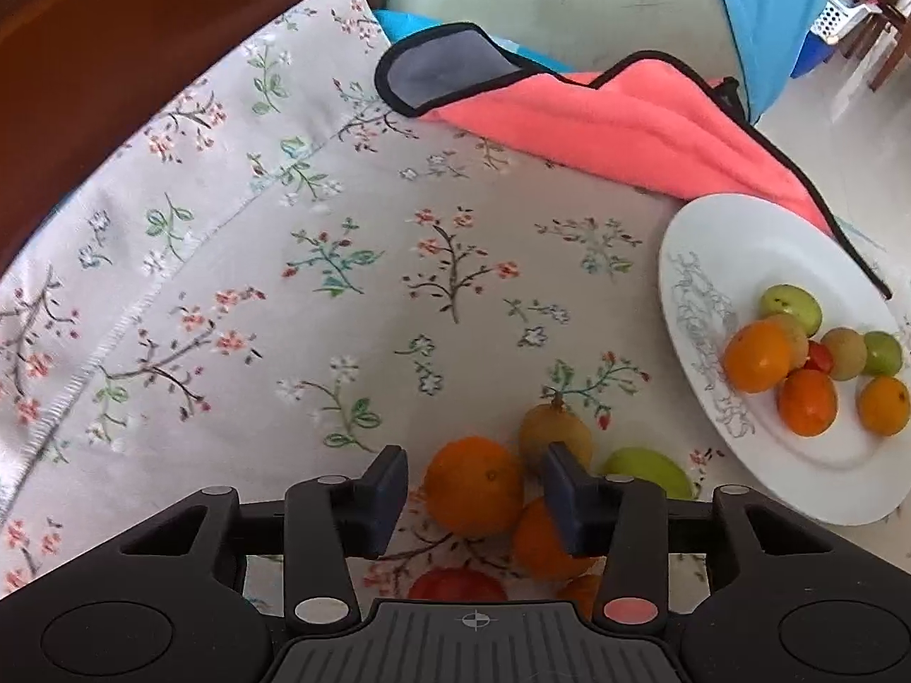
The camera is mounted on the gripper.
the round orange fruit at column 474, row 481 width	3.2 cm
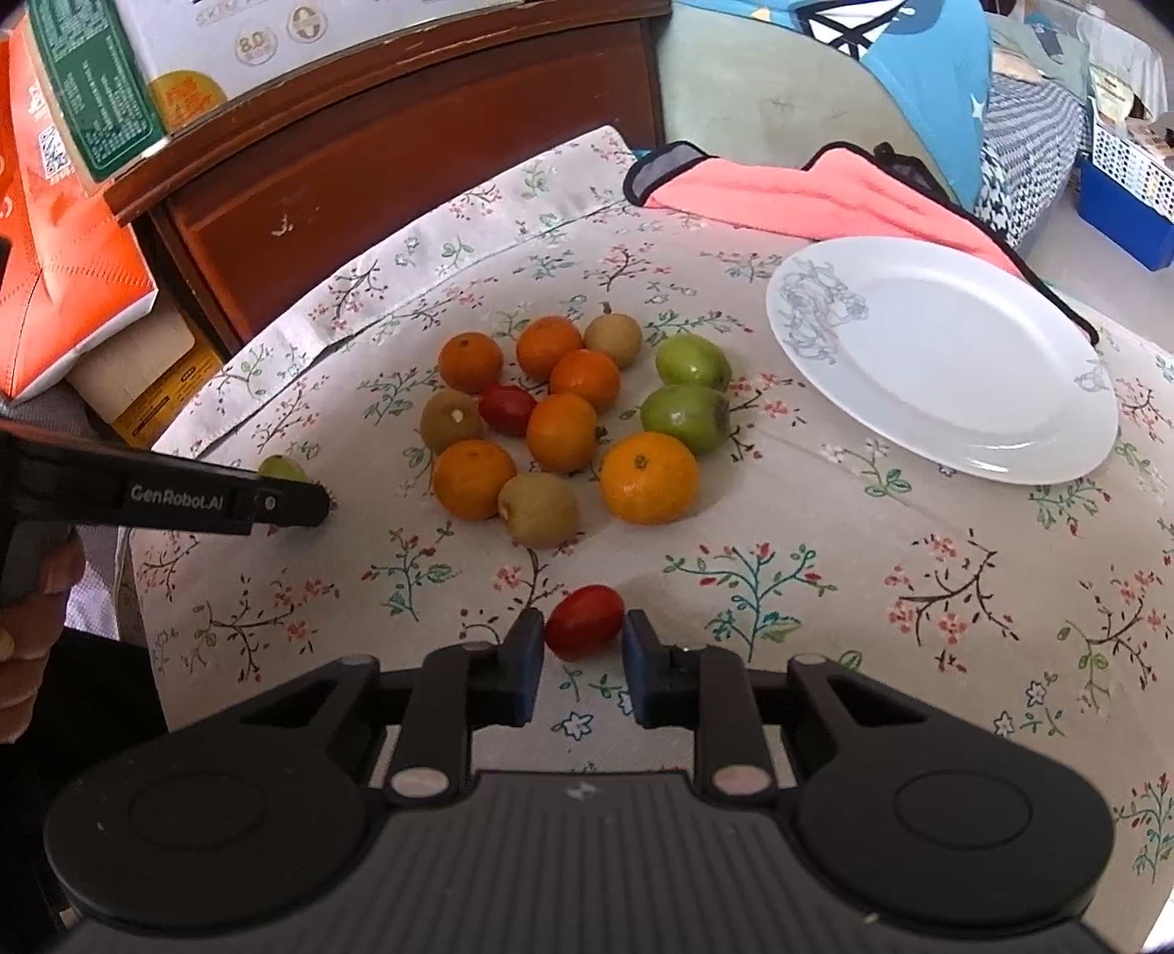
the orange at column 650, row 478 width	3.5 cm
